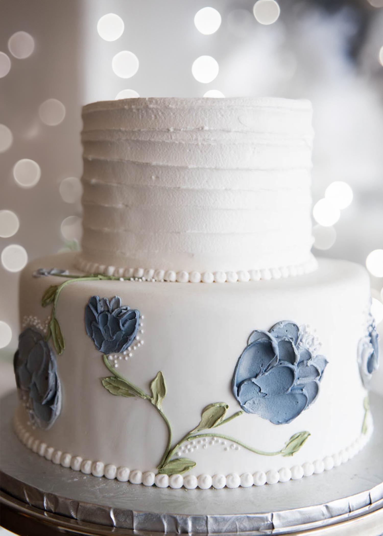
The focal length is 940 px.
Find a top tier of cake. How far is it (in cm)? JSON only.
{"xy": [197, 188], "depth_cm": 60.1}
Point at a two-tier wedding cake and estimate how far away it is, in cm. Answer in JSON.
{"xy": [197, 307], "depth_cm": 57.3}
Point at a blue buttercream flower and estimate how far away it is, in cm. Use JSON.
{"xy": [278, 373], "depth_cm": 58.4}
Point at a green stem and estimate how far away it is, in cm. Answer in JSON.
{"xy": [147, 398], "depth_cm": 58.2}
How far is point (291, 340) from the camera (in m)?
0.584
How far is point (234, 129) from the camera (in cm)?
59.9
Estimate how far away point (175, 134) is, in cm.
60.1
